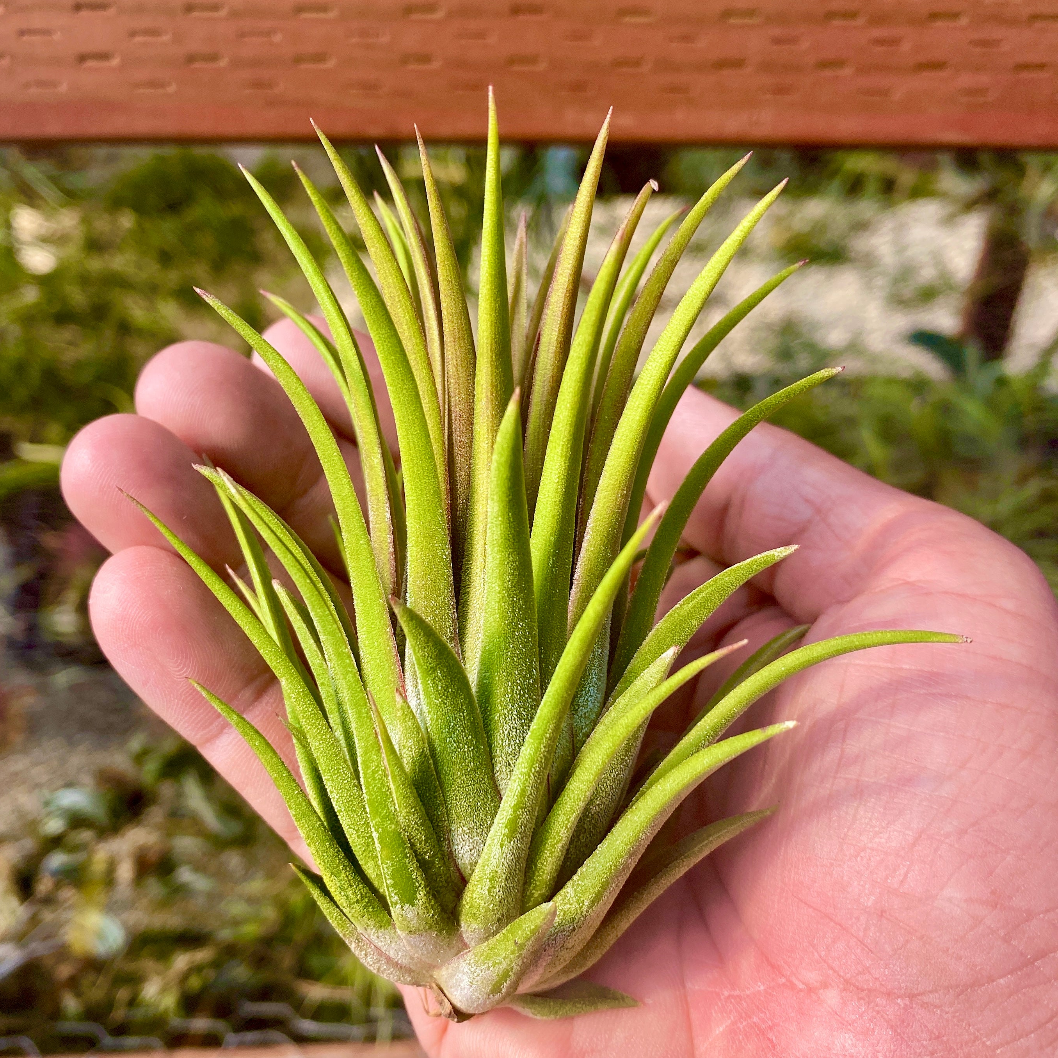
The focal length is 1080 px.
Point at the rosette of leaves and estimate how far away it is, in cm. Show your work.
Location: (496, 597)
Endpoints: (489, 109), (489, 1008)
Size in pixels = 1008 − 109 = 899 px
Actual size ≈ 12.0 cm
Depth = focal length × actual size ÷ size in pixels = 1080 × 12.0 ÷ 899 = 14.4 cm
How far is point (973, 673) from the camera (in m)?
0.167
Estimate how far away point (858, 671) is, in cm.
17.2
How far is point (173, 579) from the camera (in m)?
0.192
